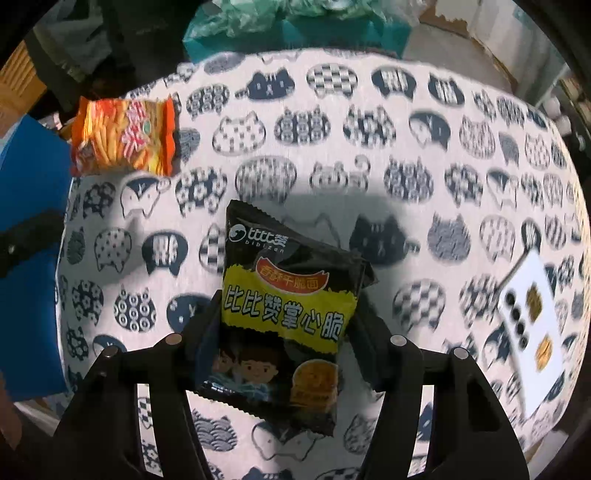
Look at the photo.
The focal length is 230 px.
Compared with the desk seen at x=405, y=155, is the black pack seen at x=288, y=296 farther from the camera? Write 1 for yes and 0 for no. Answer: 0
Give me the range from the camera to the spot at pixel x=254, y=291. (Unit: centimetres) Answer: 9.9 centimetres
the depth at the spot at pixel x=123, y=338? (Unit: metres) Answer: 0.130 metres
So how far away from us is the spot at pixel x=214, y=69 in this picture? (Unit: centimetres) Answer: 16.2 centimetres
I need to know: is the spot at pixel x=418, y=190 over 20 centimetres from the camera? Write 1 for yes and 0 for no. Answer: 0
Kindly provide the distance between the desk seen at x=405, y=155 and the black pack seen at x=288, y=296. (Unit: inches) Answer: 5.2 inches
